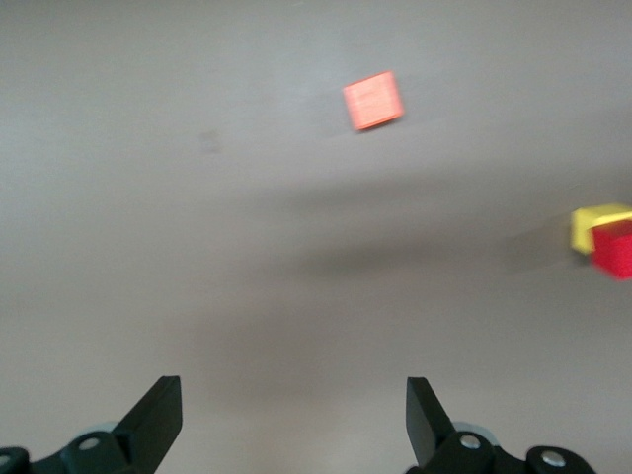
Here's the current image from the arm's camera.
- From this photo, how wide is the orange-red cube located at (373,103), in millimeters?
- Looks like 56mm.
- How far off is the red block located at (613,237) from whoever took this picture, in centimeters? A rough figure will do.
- That's 41cm.
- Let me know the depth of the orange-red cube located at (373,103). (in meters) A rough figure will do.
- The camera is 0.42m from the orange-red cube located at (373,103).
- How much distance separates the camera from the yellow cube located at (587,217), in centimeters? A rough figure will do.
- I'd estimate 47cm.
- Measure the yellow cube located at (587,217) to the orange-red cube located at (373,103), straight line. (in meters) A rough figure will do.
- Close to 0.30m.
